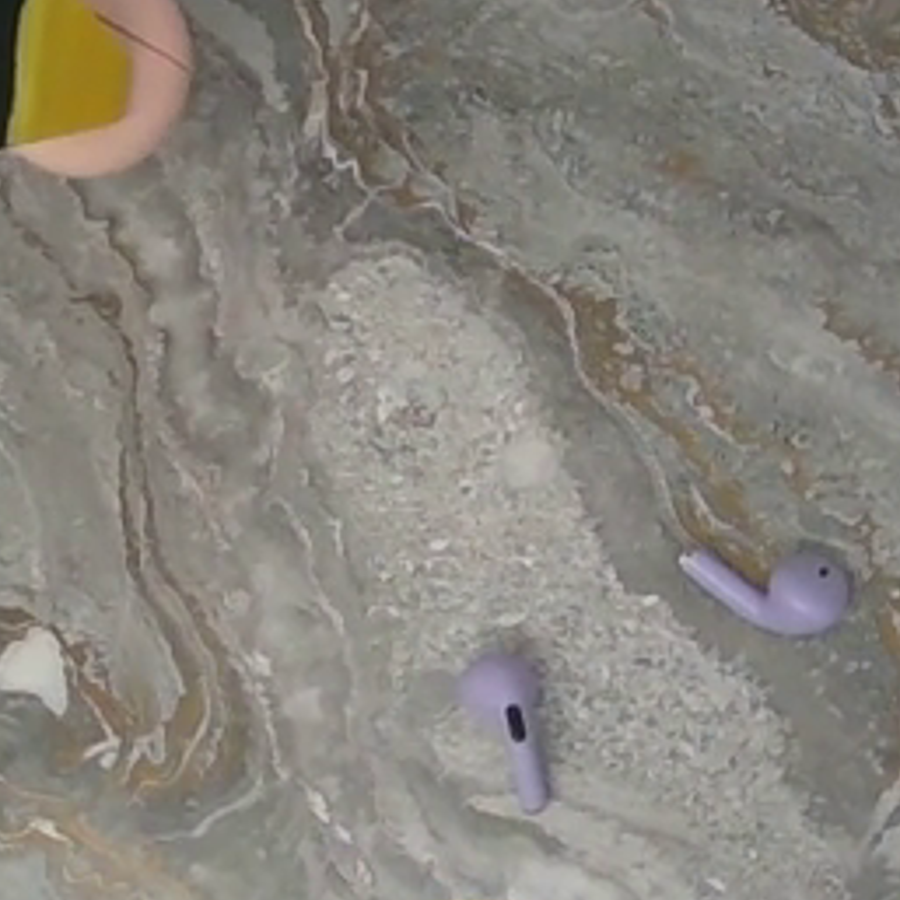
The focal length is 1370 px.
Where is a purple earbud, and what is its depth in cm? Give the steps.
Pixel: (810, 590)
Endpoints: (713, 594), (850, 590)
Apparent size = sqrt((850 - 713)**2 + (594 - 590)**2) = 137 px
True size ~ 2.6 cm
Depth = focal length * true size / apparent size = 1370 * 2.6 / 137 = 26.0 cm
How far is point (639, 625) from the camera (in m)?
0.288
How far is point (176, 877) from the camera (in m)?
0.307
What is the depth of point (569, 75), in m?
0.316
